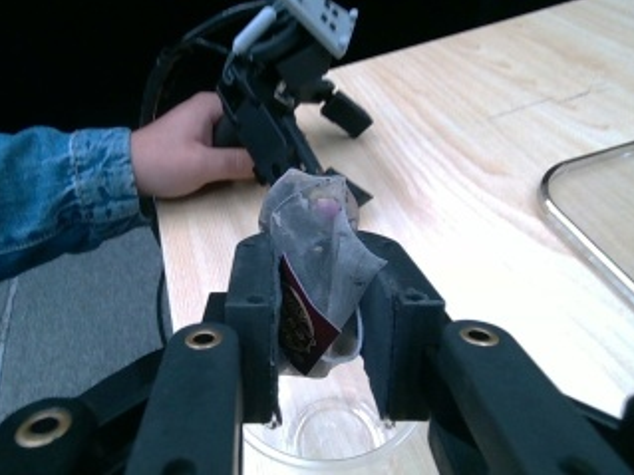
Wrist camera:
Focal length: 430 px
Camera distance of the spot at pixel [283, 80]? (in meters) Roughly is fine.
0.28 meters.

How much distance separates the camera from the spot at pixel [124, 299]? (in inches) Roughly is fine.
42 inches.

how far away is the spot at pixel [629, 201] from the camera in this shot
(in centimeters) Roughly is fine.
30 centimeters.

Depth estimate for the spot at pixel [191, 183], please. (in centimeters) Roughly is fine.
31 centimeters.

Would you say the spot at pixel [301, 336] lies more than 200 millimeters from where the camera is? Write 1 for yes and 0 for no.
0

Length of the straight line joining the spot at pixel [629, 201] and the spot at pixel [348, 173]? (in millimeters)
187 millimeters.

